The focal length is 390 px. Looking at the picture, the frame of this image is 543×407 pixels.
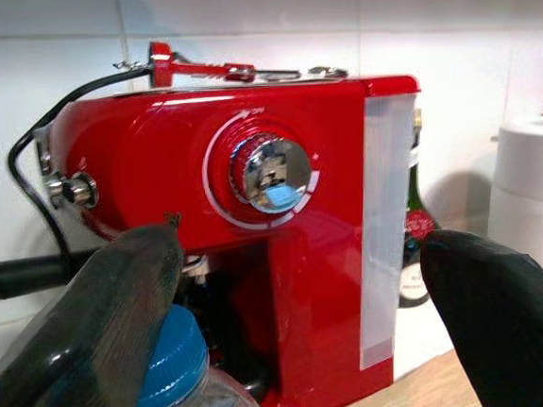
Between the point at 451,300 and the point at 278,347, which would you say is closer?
the point at 451,300

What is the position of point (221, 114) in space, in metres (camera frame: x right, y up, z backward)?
(-0.026, 0.046, -0.199)

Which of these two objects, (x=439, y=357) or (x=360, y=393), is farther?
(x=439, y=357)

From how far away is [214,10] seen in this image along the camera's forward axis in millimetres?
383

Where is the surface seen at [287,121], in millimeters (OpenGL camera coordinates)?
(9, 46, -214)

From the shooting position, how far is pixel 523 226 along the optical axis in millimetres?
424

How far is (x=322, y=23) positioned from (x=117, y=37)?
21.9 centimetres

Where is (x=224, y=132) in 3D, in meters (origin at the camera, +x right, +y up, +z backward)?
(-0.024, 0.037, -0.201)

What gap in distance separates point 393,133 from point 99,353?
235 millimetres

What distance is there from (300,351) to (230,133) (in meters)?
0.16

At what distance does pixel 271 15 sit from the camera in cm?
40.6

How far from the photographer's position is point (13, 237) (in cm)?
35.3

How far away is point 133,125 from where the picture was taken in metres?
0.19

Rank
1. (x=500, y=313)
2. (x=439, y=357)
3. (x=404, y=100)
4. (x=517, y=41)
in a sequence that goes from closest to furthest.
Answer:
(x=500, y=313)
(x=404, y=100)
(x=439, y=357)
(x=517, y=41)

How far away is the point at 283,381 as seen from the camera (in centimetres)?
27.3

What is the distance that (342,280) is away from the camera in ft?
0.86

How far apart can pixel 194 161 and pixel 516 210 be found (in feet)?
1.29

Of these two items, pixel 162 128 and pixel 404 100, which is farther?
pixel 404 100

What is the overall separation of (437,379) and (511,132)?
28.0 cm

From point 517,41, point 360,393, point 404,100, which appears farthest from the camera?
point 517,41

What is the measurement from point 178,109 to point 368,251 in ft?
0.53

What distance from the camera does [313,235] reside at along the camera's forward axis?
24.3 centimetres

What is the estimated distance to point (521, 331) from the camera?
6.5cm
